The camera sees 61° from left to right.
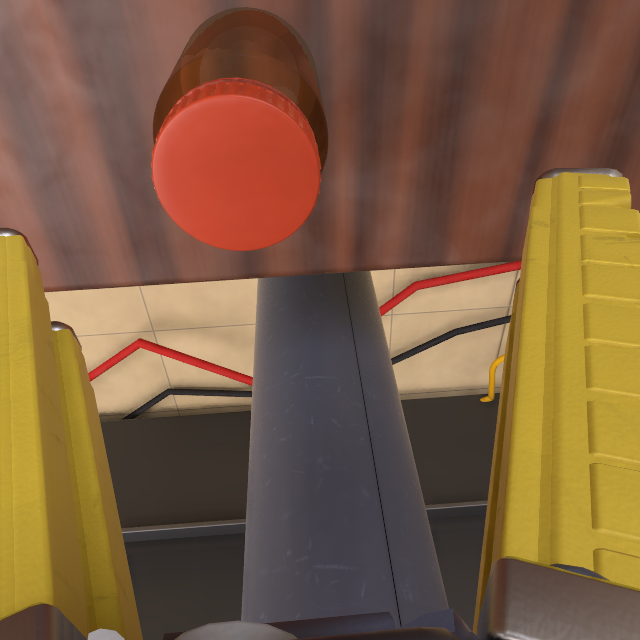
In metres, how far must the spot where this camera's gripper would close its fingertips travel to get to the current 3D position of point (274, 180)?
0.065

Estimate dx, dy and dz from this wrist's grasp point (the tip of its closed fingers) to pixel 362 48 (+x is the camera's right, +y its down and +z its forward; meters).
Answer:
(0.031, -0.129, 0.138)

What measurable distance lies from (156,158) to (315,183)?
57mm

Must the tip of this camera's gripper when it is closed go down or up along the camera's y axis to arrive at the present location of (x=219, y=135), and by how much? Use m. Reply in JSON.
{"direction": "up", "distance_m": 0.050}

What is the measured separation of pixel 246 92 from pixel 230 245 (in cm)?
5.9

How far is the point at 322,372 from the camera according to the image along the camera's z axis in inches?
19.01

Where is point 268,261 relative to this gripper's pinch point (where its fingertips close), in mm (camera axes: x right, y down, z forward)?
(-26, -26, 219)

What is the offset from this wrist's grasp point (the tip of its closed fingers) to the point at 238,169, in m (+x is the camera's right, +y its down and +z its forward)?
(-0.021, -0.040, 0.049)

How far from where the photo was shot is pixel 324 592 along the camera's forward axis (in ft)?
1.107

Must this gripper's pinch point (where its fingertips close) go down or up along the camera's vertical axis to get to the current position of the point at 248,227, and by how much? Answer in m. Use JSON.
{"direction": "up", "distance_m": 0.022}

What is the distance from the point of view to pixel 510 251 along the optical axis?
37.1 cm

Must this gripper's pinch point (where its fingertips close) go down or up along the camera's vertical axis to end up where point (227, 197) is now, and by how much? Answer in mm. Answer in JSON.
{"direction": "up", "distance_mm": 32}

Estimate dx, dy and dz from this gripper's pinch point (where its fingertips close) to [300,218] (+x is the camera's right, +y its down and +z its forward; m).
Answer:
(0.001, -0.025, 0.063)

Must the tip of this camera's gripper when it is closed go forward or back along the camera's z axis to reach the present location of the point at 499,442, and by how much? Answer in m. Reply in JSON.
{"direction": "back", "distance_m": 0.038}

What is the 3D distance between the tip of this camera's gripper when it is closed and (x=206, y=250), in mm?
223

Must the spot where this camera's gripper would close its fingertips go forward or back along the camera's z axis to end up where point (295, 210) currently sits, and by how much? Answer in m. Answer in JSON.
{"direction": "forward", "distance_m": 0.061}

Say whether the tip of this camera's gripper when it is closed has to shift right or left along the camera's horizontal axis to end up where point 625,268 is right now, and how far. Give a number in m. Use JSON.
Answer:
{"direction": "right", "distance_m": 0.063}

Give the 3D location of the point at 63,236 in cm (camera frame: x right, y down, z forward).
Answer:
(-16.3, -5.3, 34.3)

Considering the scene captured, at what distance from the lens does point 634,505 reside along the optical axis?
2.45 inches

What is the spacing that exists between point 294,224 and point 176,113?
58 mm
